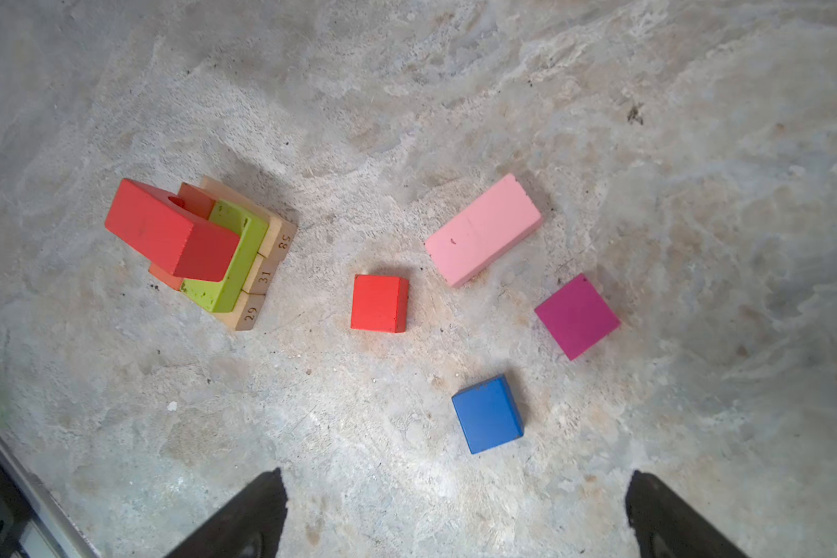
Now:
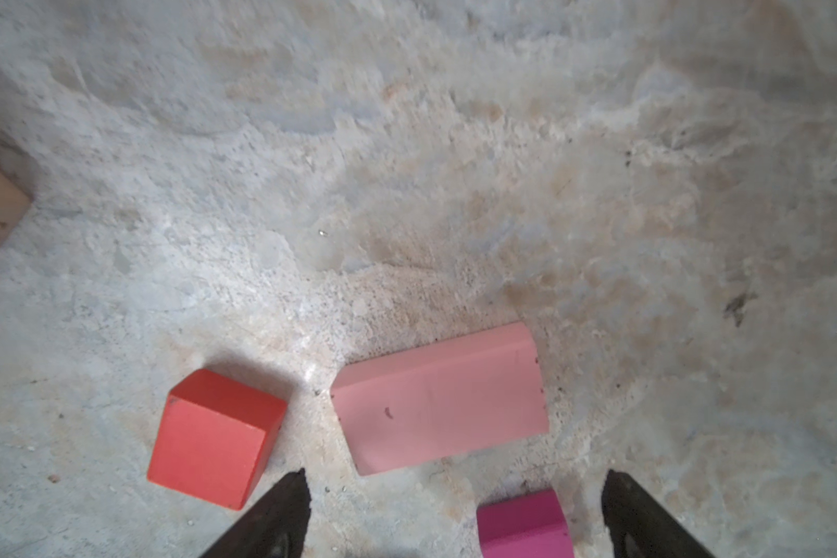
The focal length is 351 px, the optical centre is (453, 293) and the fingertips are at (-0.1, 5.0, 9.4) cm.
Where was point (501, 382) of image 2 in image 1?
[504, 201]
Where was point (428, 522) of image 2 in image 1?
[508, 333]
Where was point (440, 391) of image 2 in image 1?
[474, 218]
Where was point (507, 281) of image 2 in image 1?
[496, 165]
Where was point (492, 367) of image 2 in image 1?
[496, 195]
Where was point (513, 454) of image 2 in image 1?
[543, 262]
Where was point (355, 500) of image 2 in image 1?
[459, 332]
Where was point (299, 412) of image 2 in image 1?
[415, 283]
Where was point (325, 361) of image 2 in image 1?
[421, 248]
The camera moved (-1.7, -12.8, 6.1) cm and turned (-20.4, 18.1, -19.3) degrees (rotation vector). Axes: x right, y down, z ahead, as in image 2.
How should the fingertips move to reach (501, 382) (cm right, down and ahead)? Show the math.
Same point in image 1: (504, 201)
Lens distortion: small
Corrected for the turn = (504, 201) rotated by (20.4, -18.1, 19.3) degrees = (448, 58)
Disparity in y = 58 - 382 = -324 px
Pixels from centre = 58 - 293 = -235 px
Depth = (focal length × move down - pixels from centre × move ahead) / disparity = (351 × (-12.8) - (-235) × 6.1) / (-324) = (-4492.8 - (-1433.5)) / (-324) = -3059.3 / (-324) = 9.4 cm
Right of the camera ≈ 1.3 cm
Down from the camera ≈ 2.2 cm
From the fingertips = (right, down, depth) - fingertips = (1.3, 2.2, 9.4) - (-0.1, 5.0, 9.4) = (1.4, -2.8, 0.0) cm
Between the fingers? no
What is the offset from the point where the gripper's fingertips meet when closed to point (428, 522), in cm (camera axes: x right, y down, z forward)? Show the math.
Same point in image 1: (508, 333)
Lens distortion: small
Corrected for the turn = (508, 333) rotated by (20.4, -18.1, 19.3) degrees = (402, 205)
Disparity in y = 205 - 522 = -317 px
Pixels from centre = 205 - 293 = -88 px
Depth = (focal length × move down - pixels from centre × move ahead) / disparity = (351 × (-12.8) - (-88) × 6.1) / (-317) = (-4492.8 - (-536.8)) / (-317) = -3956 / (-317) = 12.5 cm
Right of the camera ≈ -0.9 cm
Down from the camera ≈ 7.6 cm
From the fingertips = (right, down, depth) - fingertips = (-0.9, 7.6, 12.5) - (-0.1, 5.0, 9.4) = (-0.8, 2.6, 3.1) cm
Between the fingers? no
